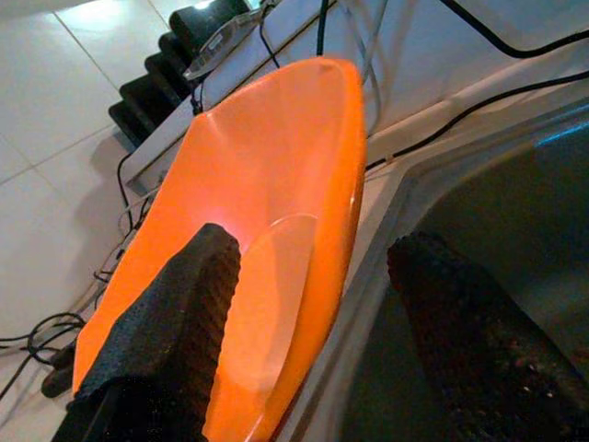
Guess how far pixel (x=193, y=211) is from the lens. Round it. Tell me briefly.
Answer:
0.24 meters from the camera.
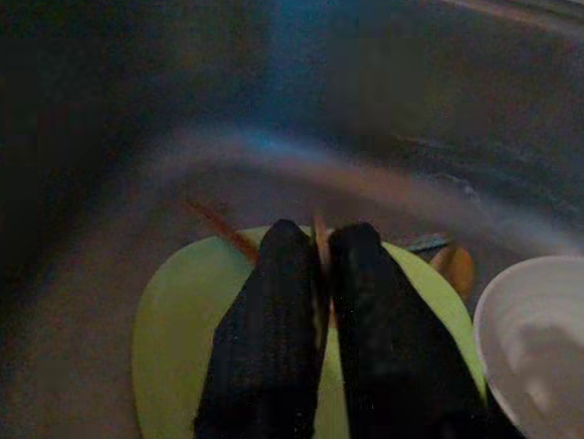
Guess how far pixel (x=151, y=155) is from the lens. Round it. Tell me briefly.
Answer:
0.30 meters from the camera.
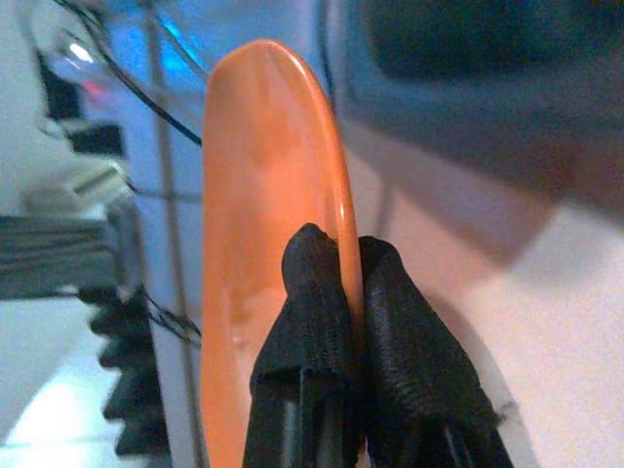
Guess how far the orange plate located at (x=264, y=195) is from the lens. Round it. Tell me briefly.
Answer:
0.17 meters from the camera.
